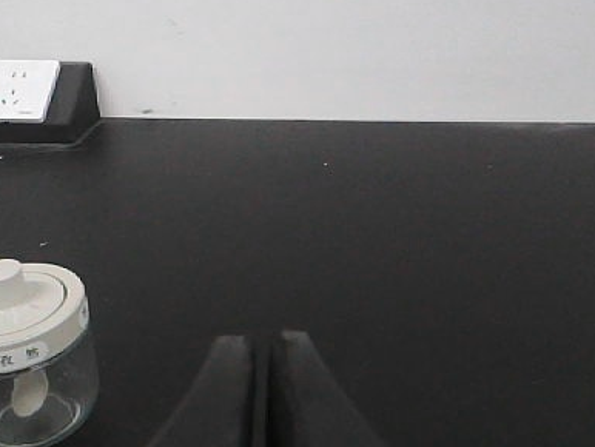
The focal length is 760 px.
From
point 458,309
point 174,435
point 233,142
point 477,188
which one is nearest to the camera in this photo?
point 174,435

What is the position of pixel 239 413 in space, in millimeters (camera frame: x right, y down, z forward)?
(-6, 21, 84)

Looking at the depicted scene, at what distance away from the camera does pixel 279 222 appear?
637 mm

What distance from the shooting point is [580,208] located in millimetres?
669

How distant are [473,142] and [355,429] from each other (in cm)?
74.8

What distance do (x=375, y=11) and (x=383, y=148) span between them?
151 mm

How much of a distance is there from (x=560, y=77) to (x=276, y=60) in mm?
306

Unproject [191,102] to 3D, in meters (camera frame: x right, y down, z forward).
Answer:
(-0.123, -0.142, 0.880)

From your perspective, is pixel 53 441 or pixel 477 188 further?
pixel 477 188

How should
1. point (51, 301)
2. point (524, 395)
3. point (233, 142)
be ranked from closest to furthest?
point (51, 301), point (524, 395), point (233, 142)

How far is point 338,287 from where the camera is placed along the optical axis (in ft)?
1.825

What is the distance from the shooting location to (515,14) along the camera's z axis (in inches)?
31.53

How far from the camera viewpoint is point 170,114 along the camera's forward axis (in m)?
0.892

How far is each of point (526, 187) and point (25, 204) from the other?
17.90 inches

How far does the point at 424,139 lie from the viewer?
0.814 meters

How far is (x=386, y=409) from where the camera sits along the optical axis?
0.444 m

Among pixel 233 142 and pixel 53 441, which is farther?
pixel 233 142

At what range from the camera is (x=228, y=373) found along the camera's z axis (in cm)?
8.7

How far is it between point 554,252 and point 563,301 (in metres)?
0.070

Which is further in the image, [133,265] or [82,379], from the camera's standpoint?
[133,265]

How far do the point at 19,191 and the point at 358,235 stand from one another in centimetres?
32.1

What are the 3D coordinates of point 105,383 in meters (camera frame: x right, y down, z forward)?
(-0.113, 0.094, 0.445)

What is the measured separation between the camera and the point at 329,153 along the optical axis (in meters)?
0.786
